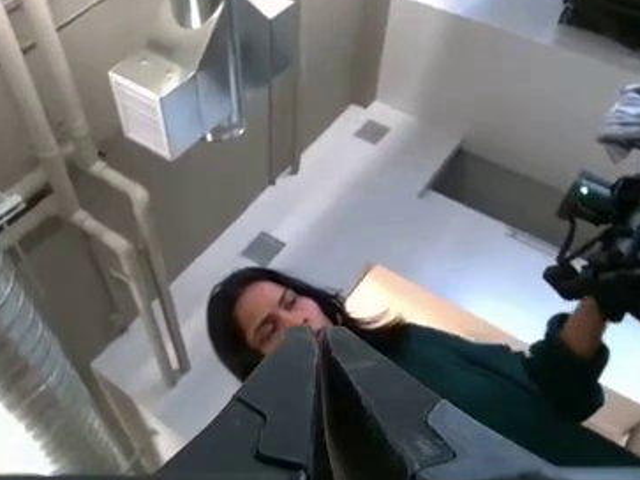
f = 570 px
pixel (x=196, y=200) depth from viewpoint	11.5 feet.
pixel (x=223, y=212) depth from viewpoint	12.5 feet.
pixel (x=133, y=405) depth from viewpoint	10.5 feet.
